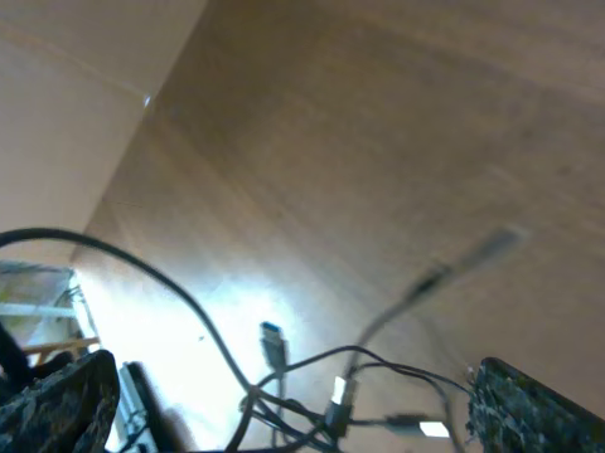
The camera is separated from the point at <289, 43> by 0.585 metres.
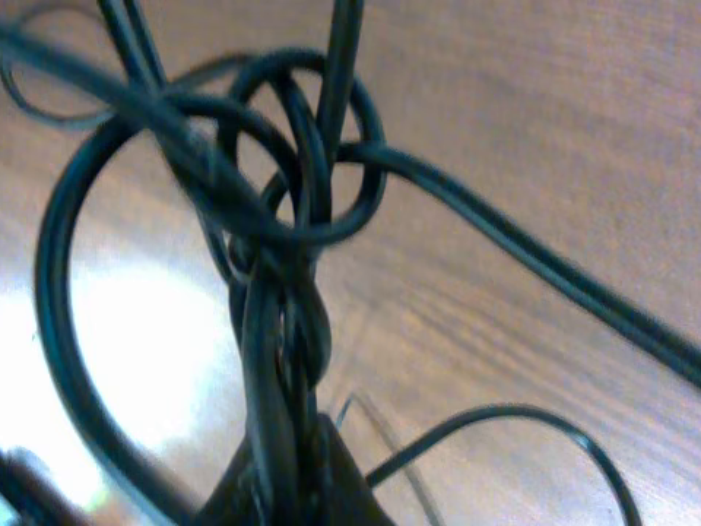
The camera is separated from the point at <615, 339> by 0.288 metres.
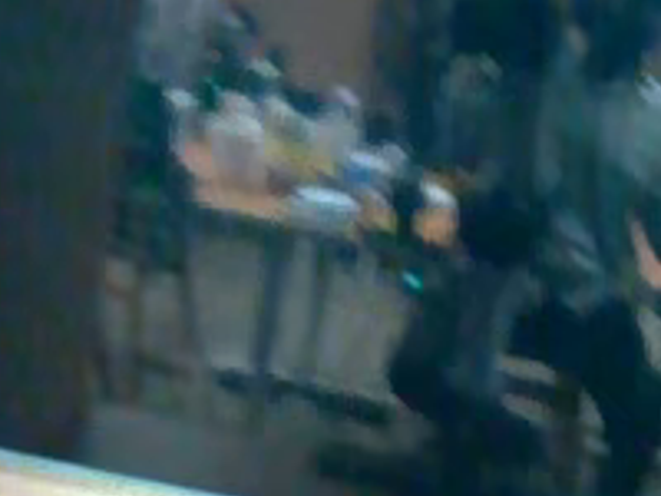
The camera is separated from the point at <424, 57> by 0.563 metres.
